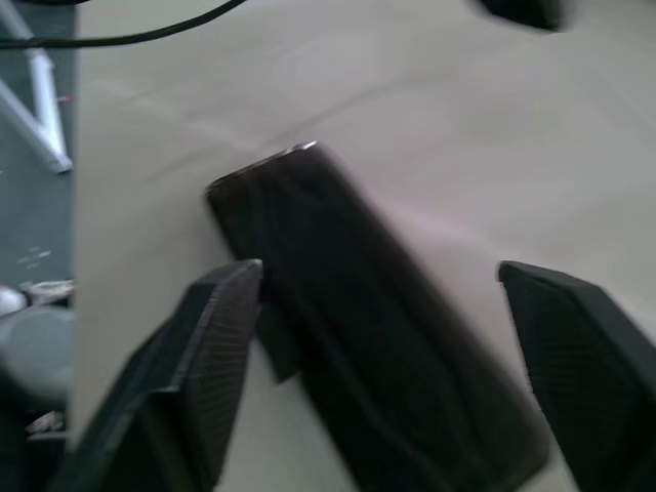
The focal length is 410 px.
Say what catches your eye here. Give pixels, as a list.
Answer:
- case [378,339]

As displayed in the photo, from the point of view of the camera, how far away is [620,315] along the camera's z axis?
6.8 cm

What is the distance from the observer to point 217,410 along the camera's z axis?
2.69 inches

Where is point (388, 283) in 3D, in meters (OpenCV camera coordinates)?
(0.032, 0.018, 0.196)

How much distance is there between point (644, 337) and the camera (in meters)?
0.064

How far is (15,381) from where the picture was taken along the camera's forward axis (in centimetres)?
34.2

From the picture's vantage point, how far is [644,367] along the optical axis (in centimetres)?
5.9

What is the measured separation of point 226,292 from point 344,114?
249 mm

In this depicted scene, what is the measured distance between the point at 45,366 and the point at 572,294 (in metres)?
0.412

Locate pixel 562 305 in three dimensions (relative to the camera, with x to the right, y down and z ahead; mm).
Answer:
(44, 11, 73)

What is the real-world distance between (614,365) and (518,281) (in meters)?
0.032

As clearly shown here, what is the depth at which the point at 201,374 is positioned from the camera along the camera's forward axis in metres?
0.062

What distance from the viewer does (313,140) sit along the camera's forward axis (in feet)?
0.934

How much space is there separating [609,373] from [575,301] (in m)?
0.013

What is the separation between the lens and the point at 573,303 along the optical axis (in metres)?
0.071
